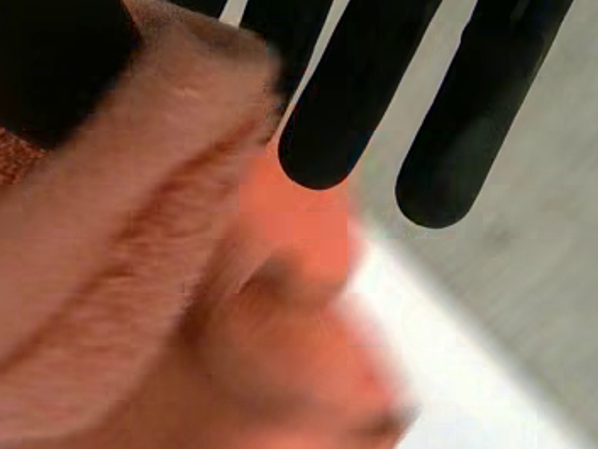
[INFO] camera-to-point at <509, 248> distance: 60.1 centimeters.
[INFO] the point at <509, 168> ↔ the point at <417, 97> distance: 10.3 centimeters.
[INFO] camera range to the point at <417, 97>: 62.2 centimeters.
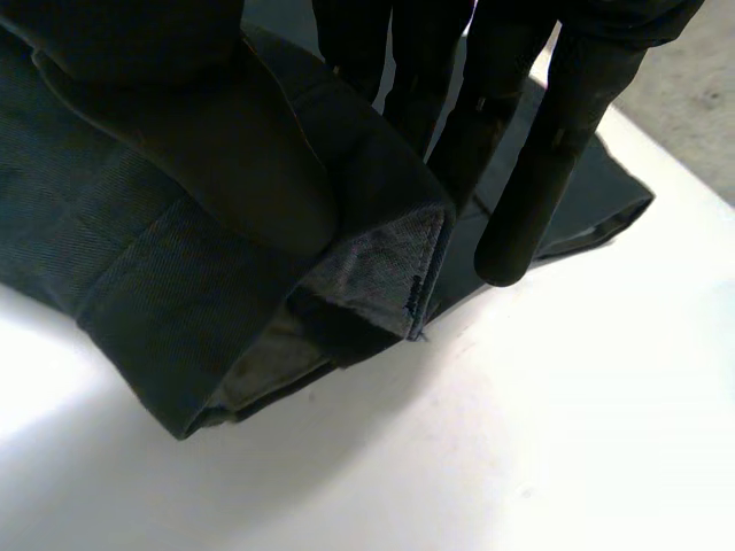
[INFO] camera-to-point at <490, 507> distance: 16.2 centimeters.
[INFO] the point at <249, 452> ↔ the point at <54, 379> distance: 6.1 centimeters.
[INFO] camera range to the point at <249, 452>: 14.1 centimeters.
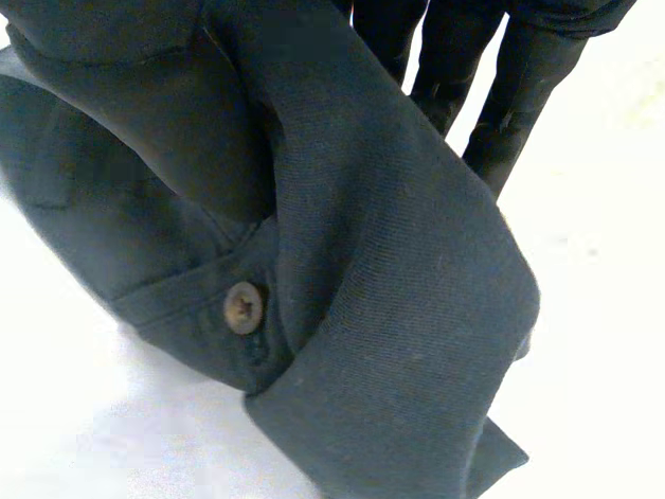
[INFO] camera-to-point at <625, 404> distance: 52.4 centimeters.
[INFO] the point at <647, 16> ↔ the point at <653, 257> distance: 31.7 centimeters.
[INFO] camera range to the point at <647, 16>: 54.4 centimeters.
